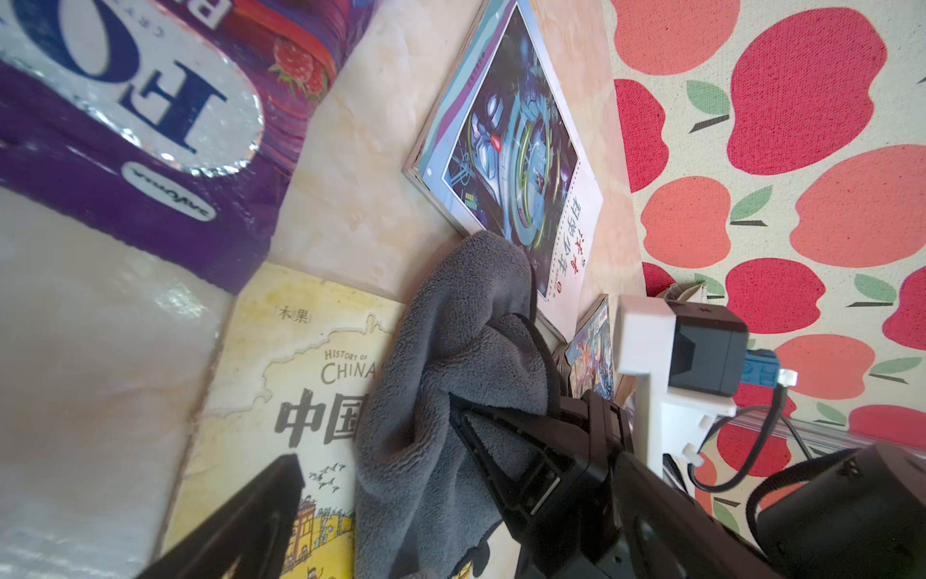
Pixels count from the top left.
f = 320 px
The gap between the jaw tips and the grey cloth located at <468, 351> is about 7.8 cm.
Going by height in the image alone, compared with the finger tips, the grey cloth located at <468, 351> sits higher.
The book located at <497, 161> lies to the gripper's right.
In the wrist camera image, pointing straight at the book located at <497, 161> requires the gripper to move up.
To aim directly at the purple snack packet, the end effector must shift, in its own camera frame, up.
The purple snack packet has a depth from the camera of 9.0 cm.
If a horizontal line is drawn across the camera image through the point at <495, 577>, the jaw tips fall above it.
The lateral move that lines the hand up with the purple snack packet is 8.3 cm to the left.
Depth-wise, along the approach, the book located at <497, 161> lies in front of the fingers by 19.2 cm.
